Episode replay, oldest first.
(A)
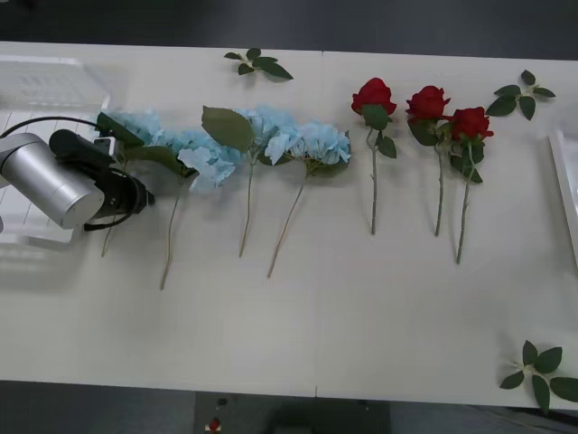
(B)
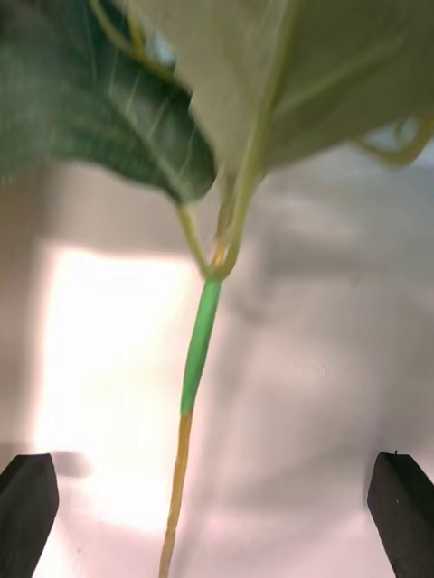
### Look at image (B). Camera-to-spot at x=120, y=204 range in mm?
approximately 101mm

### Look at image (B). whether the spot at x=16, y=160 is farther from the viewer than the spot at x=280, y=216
nope

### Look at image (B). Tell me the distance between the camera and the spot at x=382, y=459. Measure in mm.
approximately 100mm

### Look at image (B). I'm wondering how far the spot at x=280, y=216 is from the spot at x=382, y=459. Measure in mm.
approximately 75mm

